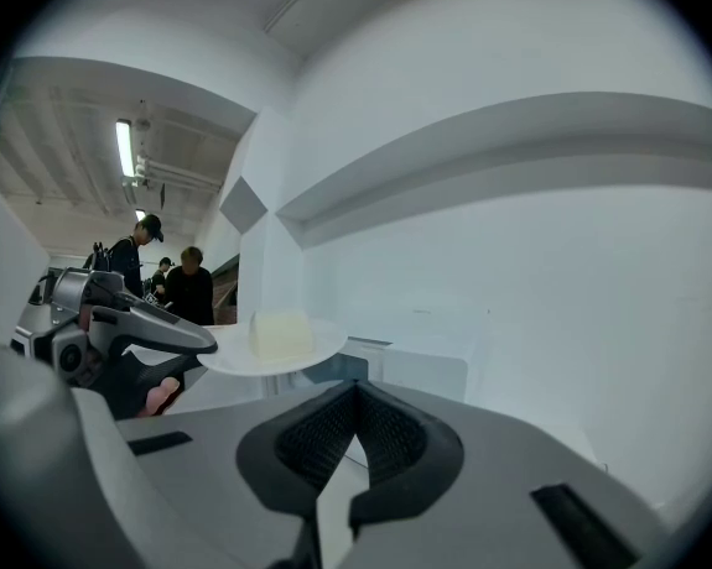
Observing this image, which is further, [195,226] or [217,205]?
[195,226]

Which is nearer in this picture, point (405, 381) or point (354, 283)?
point (405, 381)

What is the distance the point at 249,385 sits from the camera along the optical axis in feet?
1.262

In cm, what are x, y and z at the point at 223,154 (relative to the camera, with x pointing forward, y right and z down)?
(221.2, -206.3, -201.8)

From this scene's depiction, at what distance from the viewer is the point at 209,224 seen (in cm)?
270.0

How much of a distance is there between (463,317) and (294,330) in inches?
16.54

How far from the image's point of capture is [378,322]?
59.3 centimetres

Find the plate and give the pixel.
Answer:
(233, 355)

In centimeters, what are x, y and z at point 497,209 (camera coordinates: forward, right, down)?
(38.3, 35.3, -19.0)

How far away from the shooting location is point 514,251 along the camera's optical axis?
0.356 metres

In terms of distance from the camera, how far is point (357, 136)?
0.486 metres

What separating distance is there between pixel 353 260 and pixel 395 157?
368 mm

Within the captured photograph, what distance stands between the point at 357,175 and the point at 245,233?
0.796m

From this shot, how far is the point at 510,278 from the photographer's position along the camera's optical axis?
0.360 metres

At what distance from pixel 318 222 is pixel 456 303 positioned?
0.676 meters

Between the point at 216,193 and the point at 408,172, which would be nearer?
the point at 408,172

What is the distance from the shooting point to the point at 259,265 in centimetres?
80.6

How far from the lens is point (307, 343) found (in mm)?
171
